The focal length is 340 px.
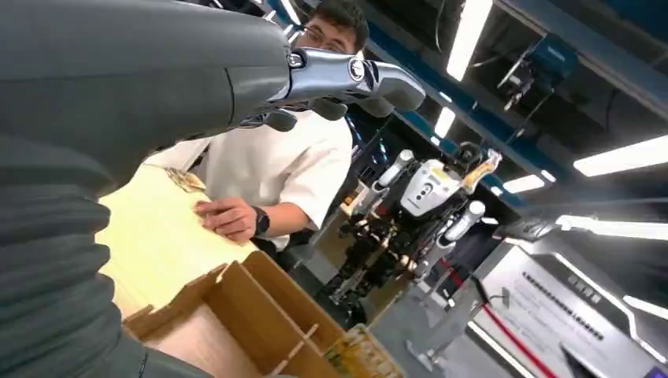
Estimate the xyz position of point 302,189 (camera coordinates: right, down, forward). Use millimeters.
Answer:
(-75, -4, 866)

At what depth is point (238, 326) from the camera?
323mm

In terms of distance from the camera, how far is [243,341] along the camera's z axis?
320 millimetres

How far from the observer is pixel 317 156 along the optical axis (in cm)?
89.5

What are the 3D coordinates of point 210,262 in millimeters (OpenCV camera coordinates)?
(-197, 116, 552)

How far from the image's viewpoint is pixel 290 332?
11.88 inches

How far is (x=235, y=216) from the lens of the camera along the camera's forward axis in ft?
2.15

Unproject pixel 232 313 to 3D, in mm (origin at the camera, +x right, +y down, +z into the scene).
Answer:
(-95, 117, 326)

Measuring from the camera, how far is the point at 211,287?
333 millimetres

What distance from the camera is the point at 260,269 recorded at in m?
0.35

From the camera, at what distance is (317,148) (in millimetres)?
898

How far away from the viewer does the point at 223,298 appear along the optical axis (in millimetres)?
330
